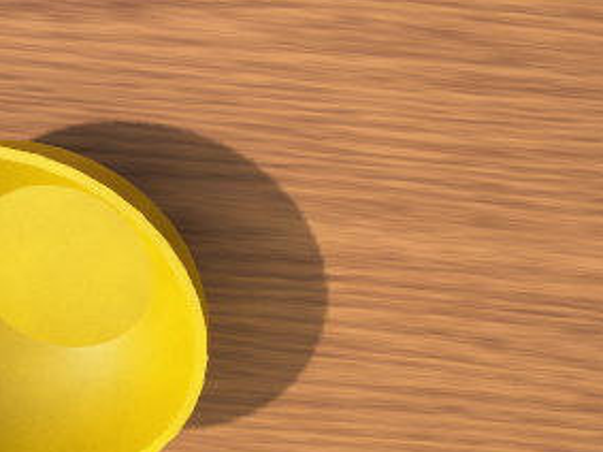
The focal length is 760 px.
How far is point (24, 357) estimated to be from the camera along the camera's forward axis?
0.818 feet

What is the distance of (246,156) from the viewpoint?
219mm

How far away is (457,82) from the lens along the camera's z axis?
20.2 centimetres

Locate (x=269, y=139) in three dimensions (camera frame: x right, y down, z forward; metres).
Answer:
(-0.009, -0.025, 0.216)

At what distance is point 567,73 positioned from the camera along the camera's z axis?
0.646 feet

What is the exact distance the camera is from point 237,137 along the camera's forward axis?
217 millimetres

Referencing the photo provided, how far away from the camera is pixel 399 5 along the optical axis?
195 millimetres

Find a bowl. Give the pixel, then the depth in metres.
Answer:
(11, 312), 0.247 metres

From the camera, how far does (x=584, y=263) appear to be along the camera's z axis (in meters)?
0.221

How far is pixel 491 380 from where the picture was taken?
242 millimetres
